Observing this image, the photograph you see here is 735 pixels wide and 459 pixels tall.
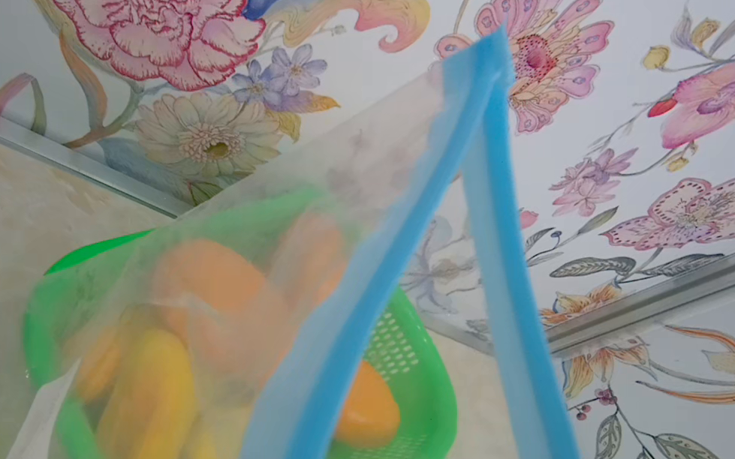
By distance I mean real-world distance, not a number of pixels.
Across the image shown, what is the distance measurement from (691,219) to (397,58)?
45.3 centimetres

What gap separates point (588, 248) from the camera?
2.426 feet

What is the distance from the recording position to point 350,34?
0.43 m

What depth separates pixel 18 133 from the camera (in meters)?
0.40

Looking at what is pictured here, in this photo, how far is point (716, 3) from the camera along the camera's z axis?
1.610ft

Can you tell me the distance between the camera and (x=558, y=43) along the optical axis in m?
0.48

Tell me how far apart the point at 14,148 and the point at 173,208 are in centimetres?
16.3

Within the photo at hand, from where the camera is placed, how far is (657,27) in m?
0.49

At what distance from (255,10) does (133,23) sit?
9.5cm

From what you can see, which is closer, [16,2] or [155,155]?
[16,2]

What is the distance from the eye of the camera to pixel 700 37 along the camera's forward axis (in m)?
0.51

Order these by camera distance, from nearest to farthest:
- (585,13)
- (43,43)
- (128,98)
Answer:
(43,43), (128,98), (585,13)

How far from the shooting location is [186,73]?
41.8 centimetres

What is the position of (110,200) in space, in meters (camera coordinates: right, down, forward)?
(-0.239, -0.027, 0.434)

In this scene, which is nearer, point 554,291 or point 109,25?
point 109,25

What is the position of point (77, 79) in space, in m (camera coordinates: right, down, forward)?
(-0.245, -0.121, 0.396)

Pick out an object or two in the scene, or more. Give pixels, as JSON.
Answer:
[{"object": "zipper", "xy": [309, 391]}]

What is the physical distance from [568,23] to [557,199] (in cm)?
21.8
